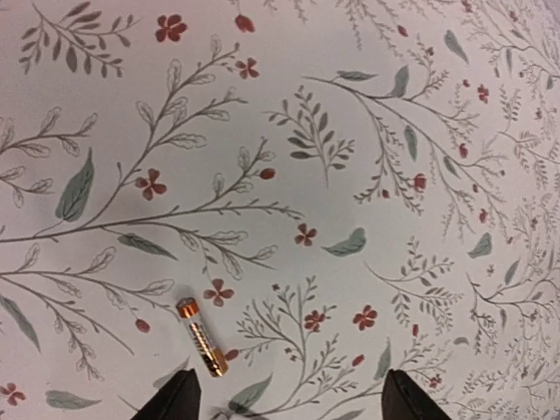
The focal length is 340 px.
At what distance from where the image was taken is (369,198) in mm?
194

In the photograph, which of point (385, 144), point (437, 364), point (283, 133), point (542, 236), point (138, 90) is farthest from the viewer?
point (542, 236)

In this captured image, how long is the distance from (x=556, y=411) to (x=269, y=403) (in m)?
0.561

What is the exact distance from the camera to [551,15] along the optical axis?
0.298 m

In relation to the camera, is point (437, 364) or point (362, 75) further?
point (437, 364)

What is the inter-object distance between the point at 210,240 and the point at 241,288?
29 mm

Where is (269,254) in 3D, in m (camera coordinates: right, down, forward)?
(-0.006, 0.023, 0.174)

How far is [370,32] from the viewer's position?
190 millimetres

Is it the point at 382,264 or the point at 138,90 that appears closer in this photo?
the point at 138,90

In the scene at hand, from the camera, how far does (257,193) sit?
0.557ft

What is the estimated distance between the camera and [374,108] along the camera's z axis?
19.3 centimetres

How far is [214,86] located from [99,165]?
67 mm

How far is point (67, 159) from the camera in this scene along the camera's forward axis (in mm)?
136

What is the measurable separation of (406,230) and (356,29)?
0.131 m

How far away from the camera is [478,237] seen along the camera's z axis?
0.235m

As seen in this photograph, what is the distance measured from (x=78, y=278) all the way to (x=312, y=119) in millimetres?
145

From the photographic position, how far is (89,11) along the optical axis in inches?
5.23

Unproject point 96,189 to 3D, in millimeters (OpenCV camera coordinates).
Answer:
(-85, -10, 142)

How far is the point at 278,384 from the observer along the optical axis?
179mm

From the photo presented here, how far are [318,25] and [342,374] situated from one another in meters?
0.212

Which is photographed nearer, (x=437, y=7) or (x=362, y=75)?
(x=362, y=75)

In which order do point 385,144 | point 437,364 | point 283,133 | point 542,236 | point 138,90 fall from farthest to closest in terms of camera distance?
point 542,236
point 437,364
point 385,144
point 283,133
point 138,90

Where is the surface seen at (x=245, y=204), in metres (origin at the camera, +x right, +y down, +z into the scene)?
(-0.017, -0.003, 0.168)
